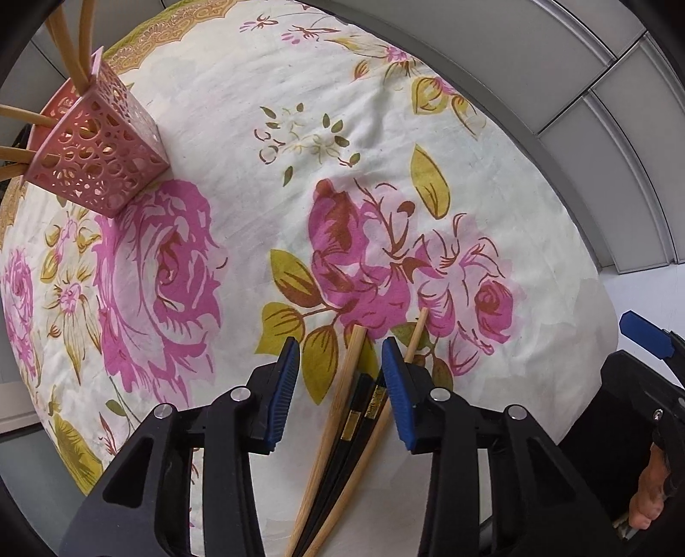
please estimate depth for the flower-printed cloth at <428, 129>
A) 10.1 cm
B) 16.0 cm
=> B)
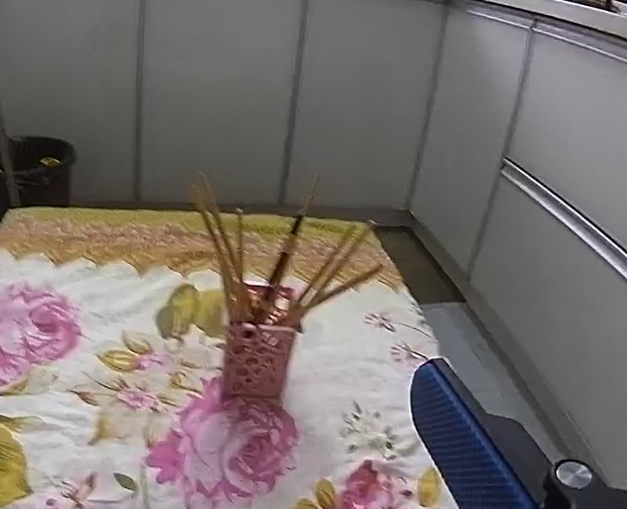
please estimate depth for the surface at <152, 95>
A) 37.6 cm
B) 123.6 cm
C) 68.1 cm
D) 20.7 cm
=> B)
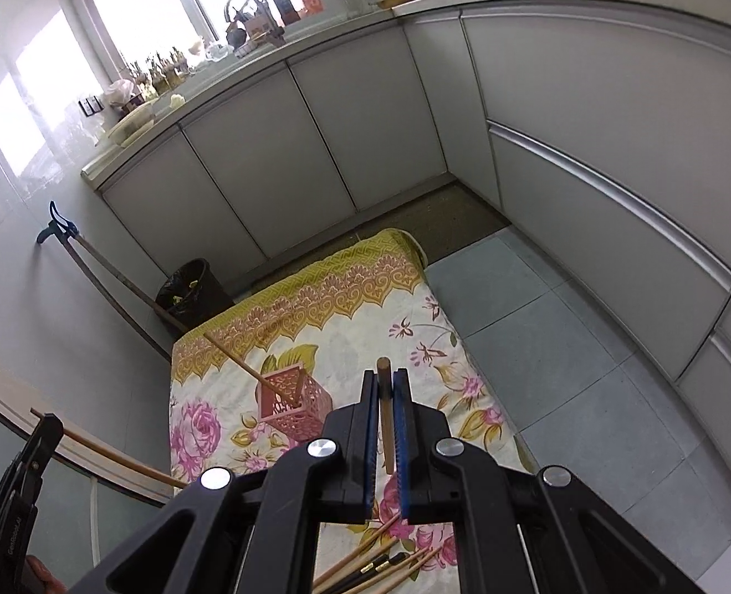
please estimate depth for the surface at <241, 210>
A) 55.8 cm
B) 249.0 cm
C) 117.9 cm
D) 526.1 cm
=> C)
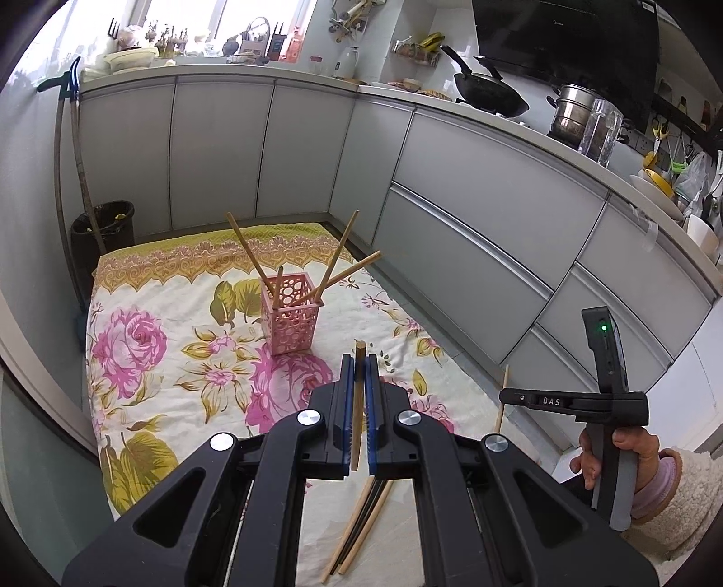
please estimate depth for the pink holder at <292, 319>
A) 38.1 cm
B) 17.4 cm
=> A)
